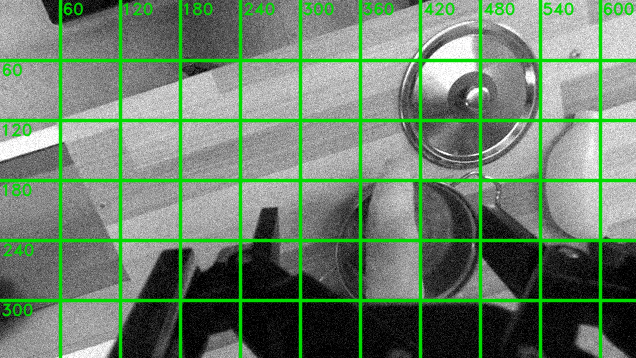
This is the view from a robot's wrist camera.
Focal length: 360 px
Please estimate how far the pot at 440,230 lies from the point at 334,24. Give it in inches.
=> 24.9
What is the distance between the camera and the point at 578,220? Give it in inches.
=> 10.1
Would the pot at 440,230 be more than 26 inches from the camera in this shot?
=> no
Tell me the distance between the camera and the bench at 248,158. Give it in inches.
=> 9.9
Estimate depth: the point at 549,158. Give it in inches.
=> 10.3
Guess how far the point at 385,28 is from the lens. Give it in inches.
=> 9.4
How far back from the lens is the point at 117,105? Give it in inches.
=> 9.3
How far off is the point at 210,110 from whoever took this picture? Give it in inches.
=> 9.5
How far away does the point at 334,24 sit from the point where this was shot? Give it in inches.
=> 30.7
